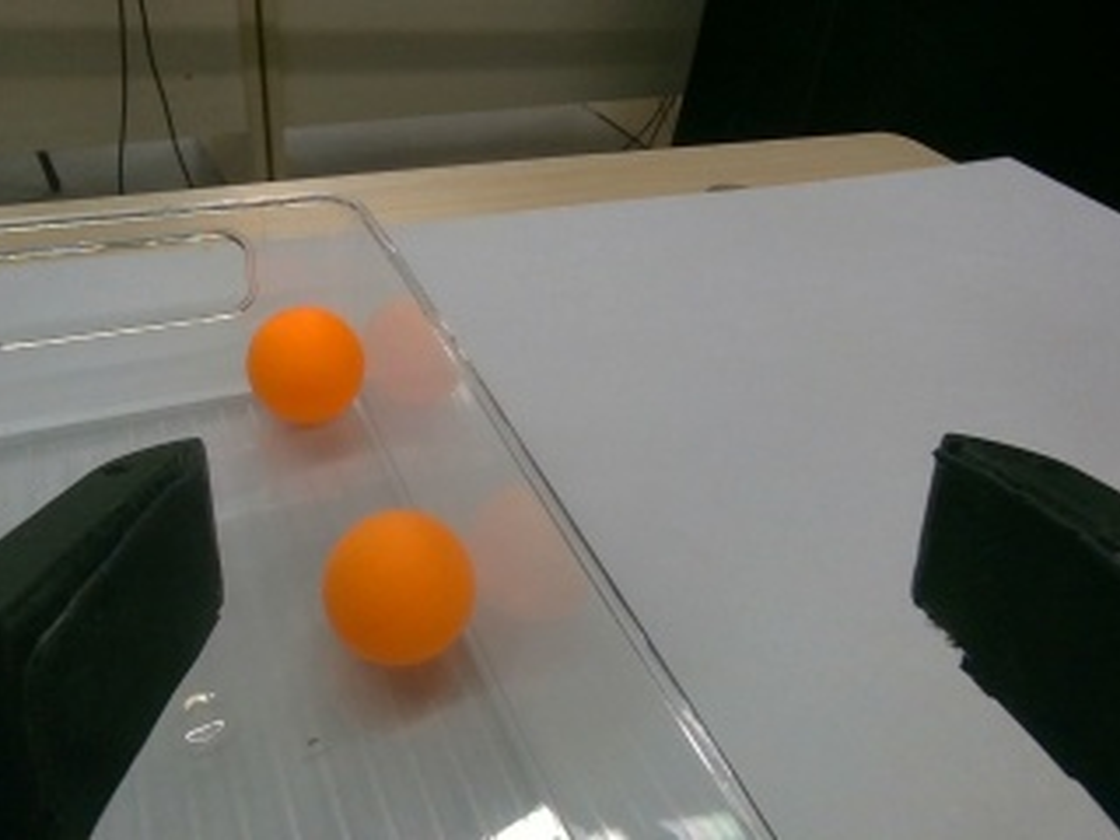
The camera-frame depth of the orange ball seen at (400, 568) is 18.9 centimeters.
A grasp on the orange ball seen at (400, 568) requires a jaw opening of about 3.9 centimeters.
